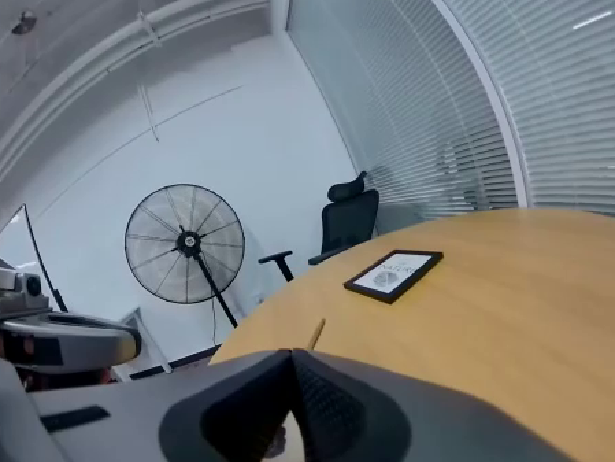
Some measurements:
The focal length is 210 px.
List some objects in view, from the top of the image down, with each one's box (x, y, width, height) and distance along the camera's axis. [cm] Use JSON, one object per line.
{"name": "black office chair", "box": [259, 171, 120, 110], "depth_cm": 126.9}
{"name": "black standing fan", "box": [125, 185, 120, 141], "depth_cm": 127.3}

